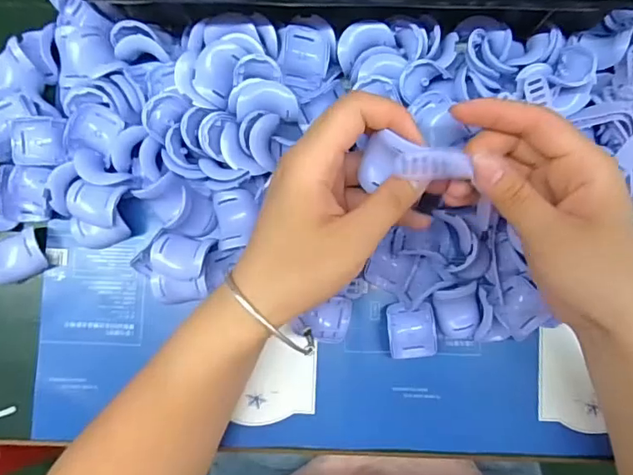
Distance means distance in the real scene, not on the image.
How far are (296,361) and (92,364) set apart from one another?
13.8cm

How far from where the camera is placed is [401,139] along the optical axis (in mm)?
242

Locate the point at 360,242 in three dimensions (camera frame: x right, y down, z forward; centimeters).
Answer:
(2.1, 0.3, 24.2)

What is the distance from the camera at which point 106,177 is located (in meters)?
0.334

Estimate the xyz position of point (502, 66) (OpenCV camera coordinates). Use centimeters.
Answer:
(12.0, -11.0, 31.6)

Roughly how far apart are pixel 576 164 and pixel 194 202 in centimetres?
23.4

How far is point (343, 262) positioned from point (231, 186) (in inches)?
4.51

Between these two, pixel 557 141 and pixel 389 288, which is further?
pixel 389 288

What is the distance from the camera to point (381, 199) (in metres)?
0.246

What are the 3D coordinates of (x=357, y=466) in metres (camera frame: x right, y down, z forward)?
(0.034, 0.187, 0.409)

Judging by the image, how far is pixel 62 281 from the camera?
0.355 m

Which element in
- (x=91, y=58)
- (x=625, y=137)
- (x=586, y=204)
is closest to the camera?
(x=586, y=204)

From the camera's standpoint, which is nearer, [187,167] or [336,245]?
[336,245]

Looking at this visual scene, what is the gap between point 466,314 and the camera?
1.082ft

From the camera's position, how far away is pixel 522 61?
0.318 metres

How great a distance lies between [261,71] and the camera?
1.044 feet

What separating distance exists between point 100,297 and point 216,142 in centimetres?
13.5

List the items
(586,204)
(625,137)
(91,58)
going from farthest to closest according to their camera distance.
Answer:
(91,58)
(625,137)
(586,204)

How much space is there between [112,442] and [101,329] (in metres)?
0.089

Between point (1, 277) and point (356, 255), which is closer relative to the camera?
point (356, 255)

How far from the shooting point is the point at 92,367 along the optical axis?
1.151 ft

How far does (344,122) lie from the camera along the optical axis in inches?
9.20

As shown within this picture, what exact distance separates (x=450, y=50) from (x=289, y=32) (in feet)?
0.344
